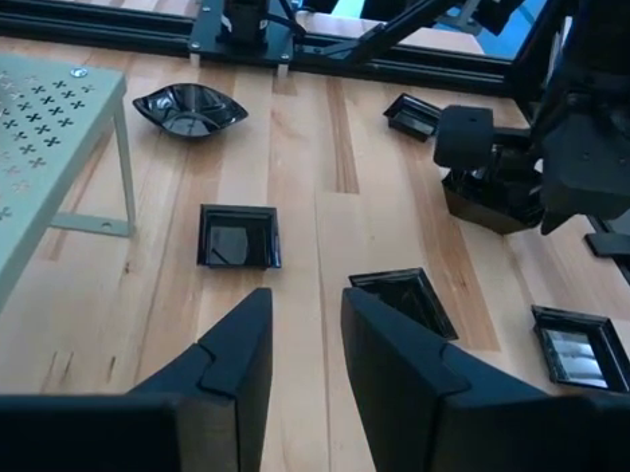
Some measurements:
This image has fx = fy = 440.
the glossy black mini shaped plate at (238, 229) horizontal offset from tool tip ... Left 3.7 centimeters
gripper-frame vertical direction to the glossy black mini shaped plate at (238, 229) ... Down
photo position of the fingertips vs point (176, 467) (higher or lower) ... Higher
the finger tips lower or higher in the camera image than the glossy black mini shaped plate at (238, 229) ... Lower
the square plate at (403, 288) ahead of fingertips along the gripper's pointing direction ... 20.1 centimeters
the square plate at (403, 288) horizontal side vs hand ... Right
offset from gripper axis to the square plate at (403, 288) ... Right 9.1 centimeters, down 9.6 centimeters
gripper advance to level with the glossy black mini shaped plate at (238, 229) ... 23.5 centimeters
